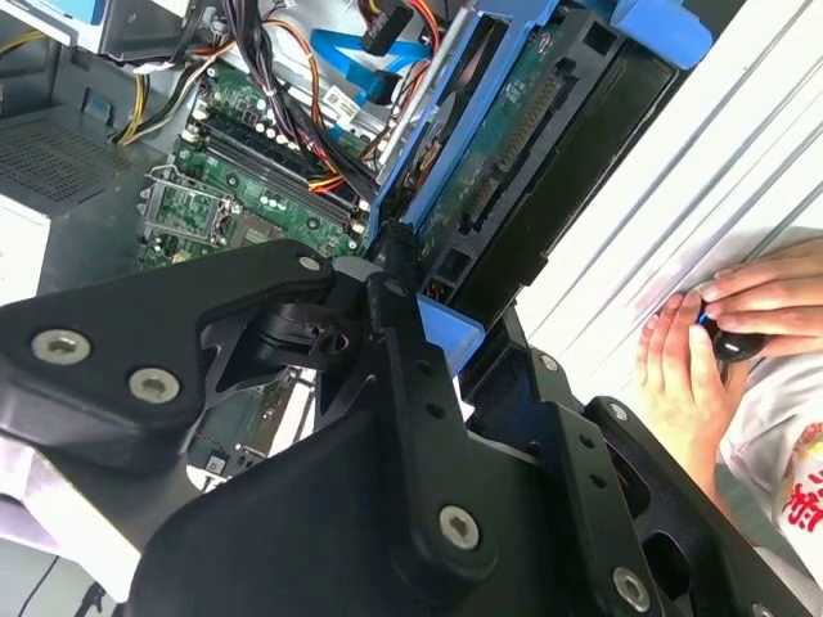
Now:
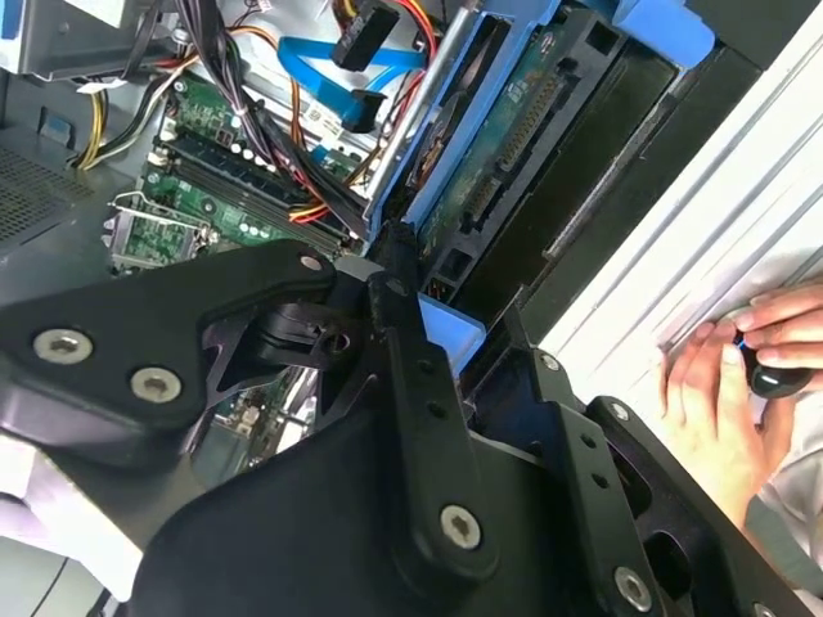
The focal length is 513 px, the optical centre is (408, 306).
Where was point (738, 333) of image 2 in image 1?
[703, 303]
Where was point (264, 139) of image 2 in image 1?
[289, 118]
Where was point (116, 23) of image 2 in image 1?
[182, 13]
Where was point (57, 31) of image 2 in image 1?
[127, 20]
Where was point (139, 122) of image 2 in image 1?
[174, 103]
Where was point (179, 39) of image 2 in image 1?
[216, 29]
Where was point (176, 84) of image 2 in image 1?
[209, 70]
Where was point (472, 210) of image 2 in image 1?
moved
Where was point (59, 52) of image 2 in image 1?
[127, 37]
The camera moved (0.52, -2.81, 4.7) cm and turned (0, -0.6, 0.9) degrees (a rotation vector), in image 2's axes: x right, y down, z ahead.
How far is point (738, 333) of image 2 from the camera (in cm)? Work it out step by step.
Match in image 1: (703, 303)
Lens distortion: small
With the camera's turn undone = (703, 303) rotated by (0, 0.6, -0.9) degrees = (710, 298)
Parallax in y = 298 − 333 = -35 px
Pixels from centre = 298 − 306 = -8 px
Depth = (focal length × move down − pixels from centre × move ahead) ÷ parallax = (513 × (-2.81) − (-8) × 4.7) ÷ (-35) = (-1441.53 − (-37.6)) ÷ (-35) = -1403.93 ÷ (-35) = 40.1 cm
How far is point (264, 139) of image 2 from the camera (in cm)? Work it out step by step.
Match in image 1: (289, 118)
Lens distortion: small
With the camera's turn undone = (289, 118) rotated by (0, 0.6, -0.9) degrees = (292, 120)
Parallax in x = 292 − 264 = 28 px
Pixels from centre = 292 − 408 = -116 px
Depth = (focal length × move right − pixels from centre × move ahead) ÷ parallax = (513 × 0.52 − (-116) × 4.7) ÷ 28 = (266.76 − (-545.2)) ÷ 28 = 811.96 ÷ 28 = 29.0 cm
